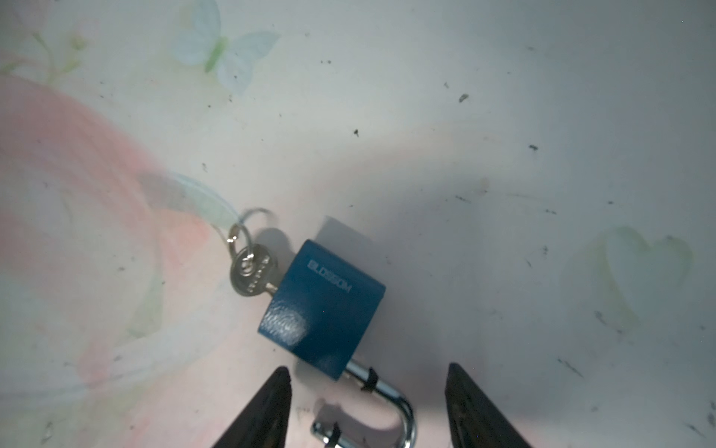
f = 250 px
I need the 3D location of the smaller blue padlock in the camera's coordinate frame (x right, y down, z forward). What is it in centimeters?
-1.3, 2.0, 8.8
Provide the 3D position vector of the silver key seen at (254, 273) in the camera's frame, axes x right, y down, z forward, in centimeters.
-4.5, 1.5, 10.3
